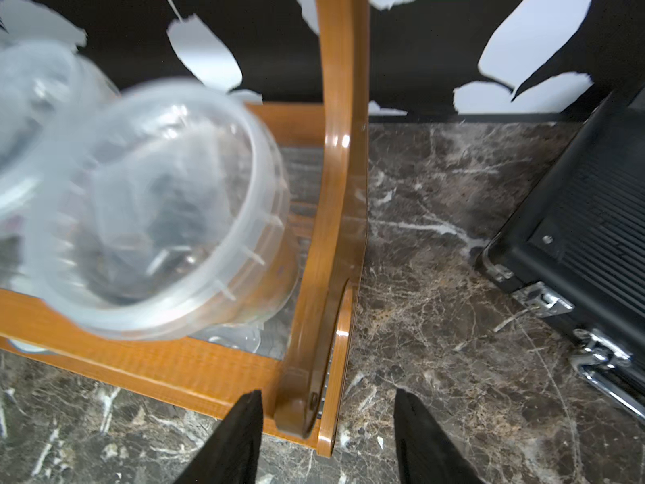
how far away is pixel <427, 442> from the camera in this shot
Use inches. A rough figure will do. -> 3
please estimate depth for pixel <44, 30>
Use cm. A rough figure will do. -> 33
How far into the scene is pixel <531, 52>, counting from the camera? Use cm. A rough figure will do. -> 27
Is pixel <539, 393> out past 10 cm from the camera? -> yes
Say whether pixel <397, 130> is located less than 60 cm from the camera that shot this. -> yes
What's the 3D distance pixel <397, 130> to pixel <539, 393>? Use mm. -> 286
